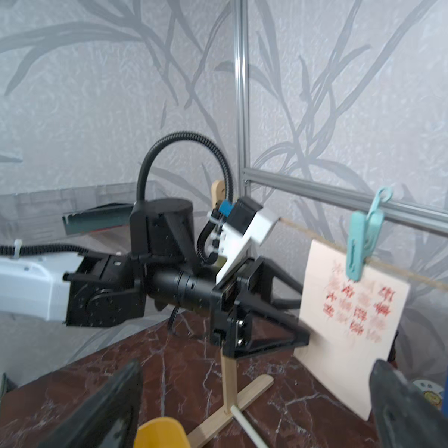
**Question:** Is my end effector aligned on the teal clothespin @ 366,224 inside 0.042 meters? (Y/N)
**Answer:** N

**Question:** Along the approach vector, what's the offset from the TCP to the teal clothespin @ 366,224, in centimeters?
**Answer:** Approx. 12.4 centimeters.

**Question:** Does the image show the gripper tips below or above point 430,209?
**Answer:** Below.

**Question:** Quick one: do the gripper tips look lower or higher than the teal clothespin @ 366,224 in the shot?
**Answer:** Lower.

